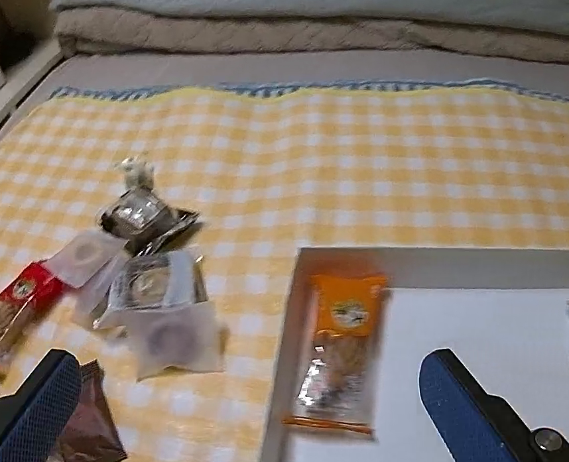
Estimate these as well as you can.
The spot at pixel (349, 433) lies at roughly 257 mm from the camera.
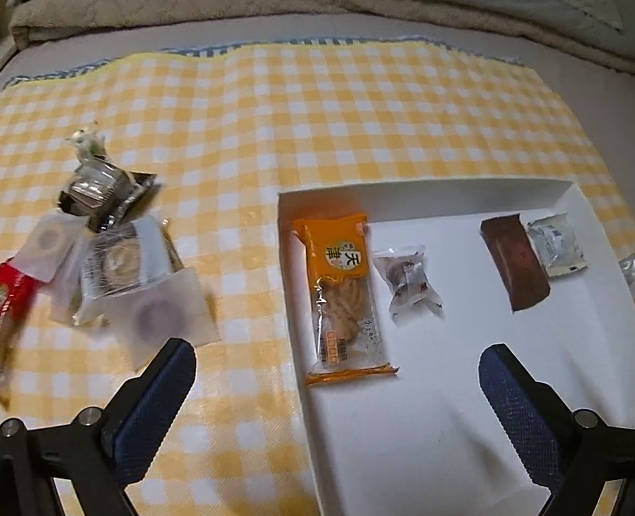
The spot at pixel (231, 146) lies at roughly 326 mm from the camera.
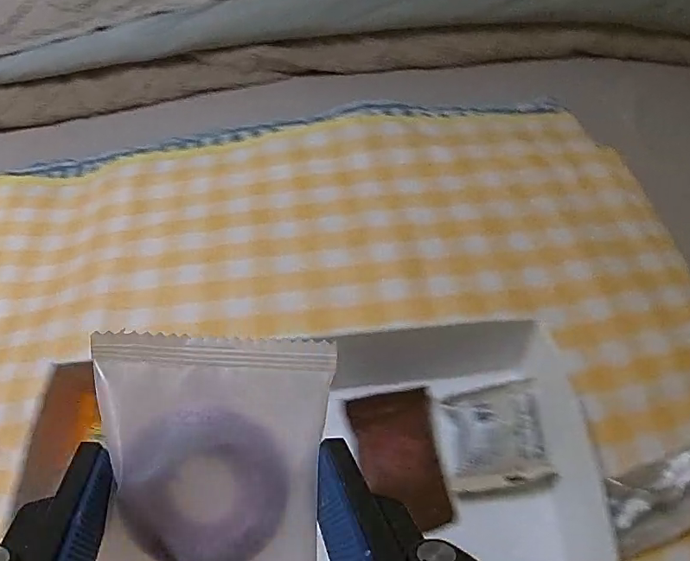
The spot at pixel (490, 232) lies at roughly 422 mm from the camera.
